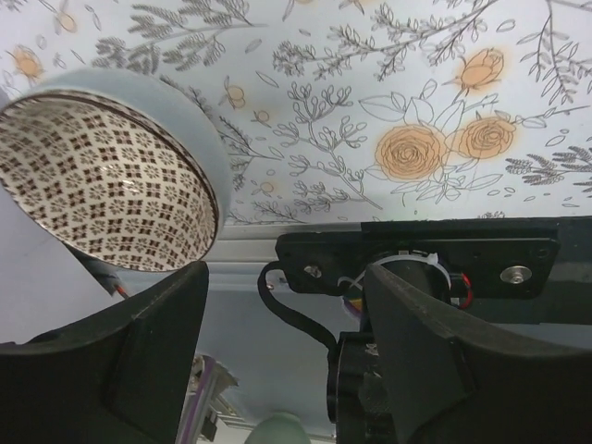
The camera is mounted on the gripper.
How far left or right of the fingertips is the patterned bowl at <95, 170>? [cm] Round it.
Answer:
12 centimeters left
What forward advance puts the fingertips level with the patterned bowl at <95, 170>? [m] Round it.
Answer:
~0.08 meters
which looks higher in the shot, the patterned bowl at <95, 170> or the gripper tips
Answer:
the patterned bowl at <95, 170>
